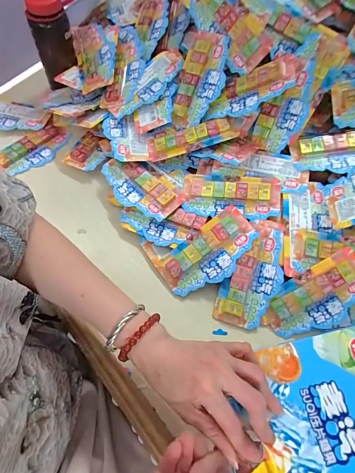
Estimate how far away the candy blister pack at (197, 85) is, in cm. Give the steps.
Endpoints: (212, 32), (188, 127)
Physical span ≈ 15.6 cm
Span in pixels = sqrt((212 - 188)^2 + (127 - 32)^2) = 98 px
Focal length ≈ 290 px
Distance from the camera = focal length * physical span / span in pixels = 290 * 15.6 / 98 = 46.2 cm
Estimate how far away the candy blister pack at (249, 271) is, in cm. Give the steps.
Endpoints: (282, 225), (228, 323)
Physical span ≈ 15.9 cm
Span in pixels = sqrt((282 - 228)^2 + (323 - 225)^2) = 112 px
Distance from the camera = focal length * physical span / span in pixels = 290 * 15.9 / 112 = 41.2 cm
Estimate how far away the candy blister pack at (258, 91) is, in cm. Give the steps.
Endpoints: (204, 121), (299, 58)
Physical span ≈ 17.2 cm
Span in pixels = sqrt((299 - 204)^2 + (121 - 58)^2) = 114 px
Distance from the camera = focal length * physical span / span in pixels = 290 * 17.2 / 114 = 43.8 cm
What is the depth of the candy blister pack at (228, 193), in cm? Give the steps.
Endpoints: (183, 195), (280, 199)
Physical span ≈ 14.9 cm
Span in pixels = sqrt((280 - 183)^2 + (199 - 195)^2) = 97 px
Distance from the camera = focal length * physical span / span in pixels = 290 * 14.9 / 97 = 44.5 cm
